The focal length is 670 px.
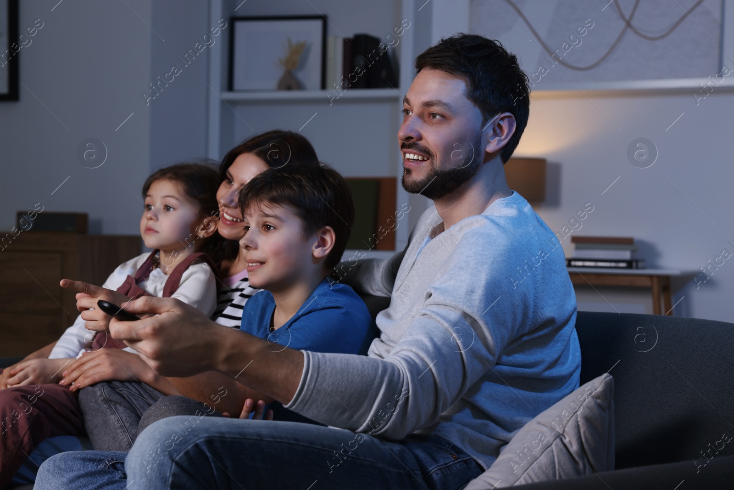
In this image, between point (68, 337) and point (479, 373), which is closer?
point (479, 373)

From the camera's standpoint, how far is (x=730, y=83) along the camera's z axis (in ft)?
10.5

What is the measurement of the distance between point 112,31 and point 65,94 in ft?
1.15

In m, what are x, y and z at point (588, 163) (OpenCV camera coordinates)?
(1.19, -0.44, 3.60)

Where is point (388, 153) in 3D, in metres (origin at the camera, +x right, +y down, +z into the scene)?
(0.12, -0.49, 3.60)

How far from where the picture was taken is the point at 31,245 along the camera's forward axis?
2711 mm

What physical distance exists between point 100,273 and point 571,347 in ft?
7.04

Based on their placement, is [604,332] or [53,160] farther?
[53,160]

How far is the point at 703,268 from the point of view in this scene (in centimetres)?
343

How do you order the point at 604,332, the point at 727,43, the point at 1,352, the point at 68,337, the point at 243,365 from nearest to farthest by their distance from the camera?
the point at 243,365, the point at 604,332, the point at 68,337, the point at 1,352, the point at 727,43

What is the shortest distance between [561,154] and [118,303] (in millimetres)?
3095

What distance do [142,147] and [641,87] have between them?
7.88 feet

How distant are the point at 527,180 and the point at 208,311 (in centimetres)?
217

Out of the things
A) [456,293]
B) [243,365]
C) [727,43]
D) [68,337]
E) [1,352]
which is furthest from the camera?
[727,43]

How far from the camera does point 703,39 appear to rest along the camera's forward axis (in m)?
3.31

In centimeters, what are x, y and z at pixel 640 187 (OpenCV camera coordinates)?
(143, -30, 352)

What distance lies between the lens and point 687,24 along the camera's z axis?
333cm

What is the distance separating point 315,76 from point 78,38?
3.80 feet

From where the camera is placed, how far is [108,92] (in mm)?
2980

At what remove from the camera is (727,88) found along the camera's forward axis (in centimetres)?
330

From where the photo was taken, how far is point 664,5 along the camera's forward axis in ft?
11.0

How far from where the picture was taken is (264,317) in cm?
152

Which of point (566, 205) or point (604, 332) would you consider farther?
point (566, 205)
